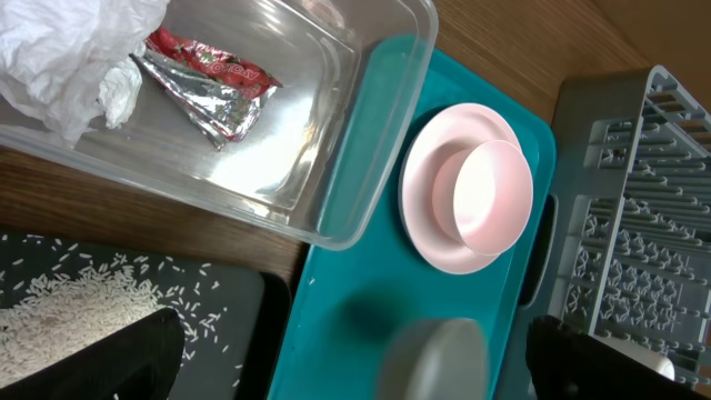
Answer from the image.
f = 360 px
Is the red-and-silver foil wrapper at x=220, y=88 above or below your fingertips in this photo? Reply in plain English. The red-and-silver foil wrapper at x=220, y=88 appears above the fingertips in the photo.
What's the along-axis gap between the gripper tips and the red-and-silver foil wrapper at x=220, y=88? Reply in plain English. Moving straight along its axis, the tool tip reaches the level of the red-and-silver foil wrapper at x=220, y=88 after 7.6 inches.
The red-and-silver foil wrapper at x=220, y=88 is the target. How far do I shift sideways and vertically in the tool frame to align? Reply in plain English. The in-plane displacement from the gripper axis to the red-and-silver foil wrapper at x=220, y=88 amounts to 3.8 inches left and 1.3 inches up.
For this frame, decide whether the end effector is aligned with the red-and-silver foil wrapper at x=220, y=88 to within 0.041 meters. No.
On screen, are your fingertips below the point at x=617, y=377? No.
